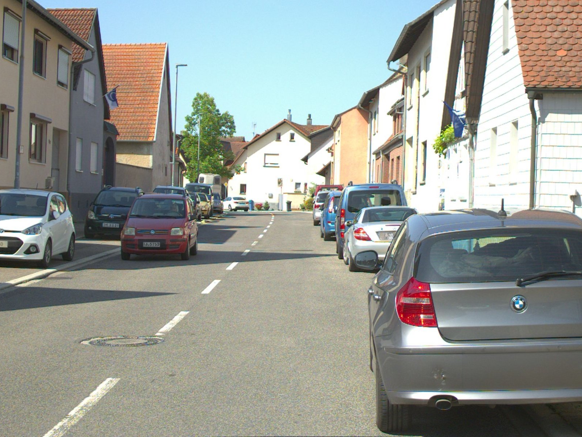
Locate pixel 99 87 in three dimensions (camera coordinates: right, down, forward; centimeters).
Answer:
(-801, -541, 5205)

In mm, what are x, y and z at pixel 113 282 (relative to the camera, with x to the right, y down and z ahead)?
(-3034, 1091, 21304)

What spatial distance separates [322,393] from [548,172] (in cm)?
1205

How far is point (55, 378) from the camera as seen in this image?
10562 millimetres

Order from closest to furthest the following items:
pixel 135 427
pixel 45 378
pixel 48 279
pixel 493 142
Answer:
pixel 135 427 < pixel 45 378 < pixel 48 279 < pixel 493 142

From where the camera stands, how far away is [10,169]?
36532mm

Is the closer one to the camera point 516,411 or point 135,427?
point 516,411

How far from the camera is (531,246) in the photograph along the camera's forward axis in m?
7.83

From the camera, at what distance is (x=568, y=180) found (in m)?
20.6

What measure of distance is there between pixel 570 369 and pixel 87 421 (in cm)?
335

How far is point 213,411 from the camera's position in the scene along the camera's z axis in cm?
898

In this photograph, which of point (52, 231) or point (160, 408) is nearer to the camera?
point (160, 408)

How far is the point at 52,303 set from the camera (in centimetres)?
1745

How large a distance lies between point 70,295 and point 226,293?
2.37m

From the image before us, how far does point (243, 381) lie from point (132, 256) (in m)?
19.4

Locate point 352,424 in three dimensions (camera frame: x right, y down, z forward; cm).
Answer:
(42, 139, 846)

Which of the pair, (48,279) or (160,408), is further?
(48,279)

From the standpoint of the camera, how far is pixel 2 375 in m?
10.6

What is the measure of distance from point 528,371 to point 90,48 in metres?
44.6

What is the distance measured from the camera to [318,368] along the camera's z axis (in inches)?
439

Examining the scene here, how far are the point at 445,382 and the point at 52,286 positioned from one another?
1367cm

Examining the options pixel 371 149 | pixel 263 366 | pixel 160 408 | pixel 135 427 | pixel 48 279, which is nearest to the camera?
pixel 135 427

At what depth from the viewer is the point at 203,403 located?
30.7 feet
